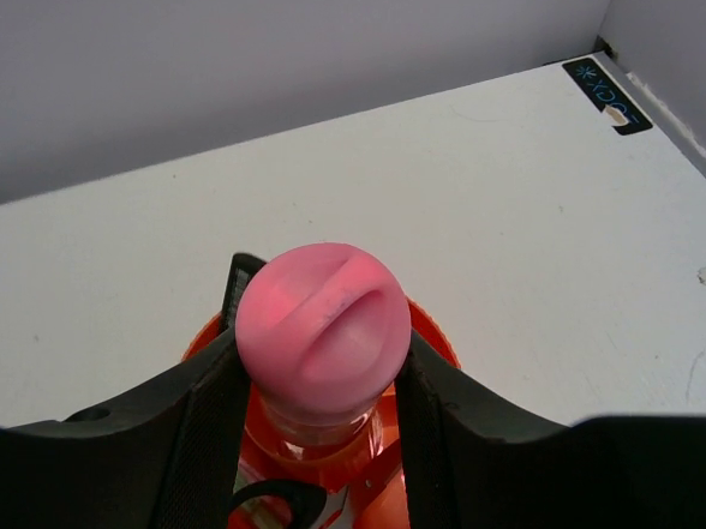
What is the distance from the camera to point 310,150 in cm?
45.0

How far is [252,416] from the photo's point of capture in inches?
7.57

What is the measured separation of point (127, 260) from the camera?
39.4 centimetres

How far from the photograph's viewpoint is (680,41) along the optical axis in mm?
440

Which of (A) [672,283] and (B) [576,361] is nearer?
(B) [576,361]

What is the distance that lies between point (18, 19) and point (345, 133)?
27.3 centimetres

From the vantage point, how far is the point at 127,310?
1.209 feet

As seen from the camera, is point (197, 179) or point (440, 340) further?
point (197, 179)

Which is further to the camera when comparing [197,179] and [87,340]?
[197,179]

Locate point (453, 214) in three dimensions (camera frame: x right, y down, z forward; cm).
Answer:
(8.4, -4.2, 40.0)

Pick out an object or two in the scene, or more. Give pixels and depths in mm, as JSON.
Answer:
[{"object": "pink-capped glue stick", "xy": [324, 326], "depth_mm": 105}]

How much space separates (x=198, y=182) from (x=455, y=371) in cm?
38.5

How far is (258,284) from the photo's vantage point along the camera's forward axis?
0.118 meters

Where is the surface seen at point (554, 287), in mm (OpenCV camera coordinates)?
(152, 17, 358)

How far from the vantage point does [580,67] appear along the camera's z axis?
0.489m

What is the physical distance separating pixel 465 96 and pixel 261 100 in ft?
0.670

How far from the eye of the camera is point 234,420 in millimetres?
118

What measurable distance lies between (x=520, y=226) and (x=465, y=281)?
72 mm
